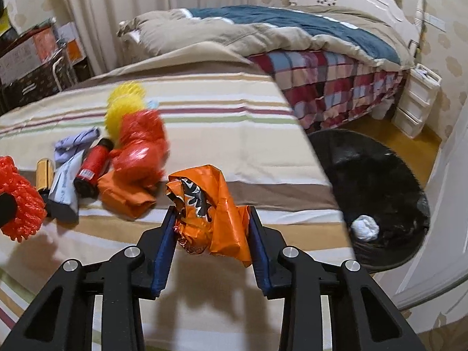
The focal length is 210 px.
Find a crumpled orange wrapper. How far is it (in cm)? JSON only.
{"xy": [212, 209], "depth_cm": 10.5}
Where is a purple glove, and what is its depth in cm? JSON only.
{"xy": [74, 144], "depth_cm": 21.2}
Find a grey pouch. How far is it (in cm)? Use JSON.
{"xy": [63, 187], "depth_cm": 15.5}
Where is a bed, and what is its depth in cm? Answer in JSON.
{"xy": [298, 39], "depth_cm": 50.5}
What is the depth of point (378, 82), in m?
0.874
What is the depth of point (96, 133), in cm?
21.5
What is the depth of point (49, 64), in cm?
79.4
